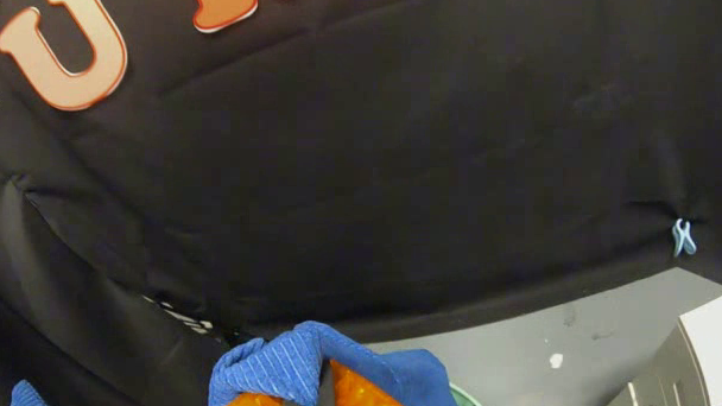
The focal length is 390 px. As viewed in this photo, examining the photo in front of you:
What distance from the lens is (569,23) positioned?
62.5 centimetres

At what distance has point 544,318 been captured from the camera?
117.2 cm

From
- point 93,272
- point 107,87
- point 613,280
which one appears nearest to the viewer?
point 107,87

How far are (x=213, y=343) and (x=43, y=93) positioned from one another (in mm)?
926

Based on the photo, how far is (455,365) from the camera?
3.729 ft

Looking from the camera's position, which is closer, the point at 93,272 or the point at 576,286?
the point at 93,272

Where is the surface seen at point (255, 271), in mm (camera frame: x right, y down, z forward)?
(-275, 207, 960)

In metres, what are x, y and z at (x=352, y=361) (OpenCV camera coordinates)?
(-0.002, 0.072, 0.141)

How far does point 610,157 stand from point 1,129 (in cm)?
152.5

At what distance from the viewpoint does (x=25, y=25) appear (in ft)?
1.535

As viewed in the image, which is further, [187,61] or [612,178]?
[612,178]

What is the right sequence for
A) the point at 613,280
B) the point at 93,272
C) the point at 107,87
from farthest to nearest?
the point at 613,280
the point at 93,272
the point at 107,87

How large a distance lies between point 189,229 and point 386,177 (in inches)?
19.59

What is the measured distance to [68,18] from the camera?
0.492 metres

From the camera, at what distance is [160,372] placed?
2.993ft

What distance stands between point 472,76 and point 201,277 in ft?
2.904

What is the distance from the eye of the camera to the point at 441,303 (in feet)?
3.660

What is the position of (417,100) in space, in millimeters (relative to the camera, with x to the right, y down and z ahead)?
(116, -227, 717)

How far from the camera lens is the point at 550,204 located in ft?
2.990

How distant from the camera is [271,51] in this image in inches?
24.69

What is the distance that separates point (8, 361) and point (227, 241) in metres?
0.815

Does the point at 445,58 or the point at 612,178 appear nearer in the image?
the point at 445,58

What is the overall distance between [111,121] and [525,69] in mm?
881
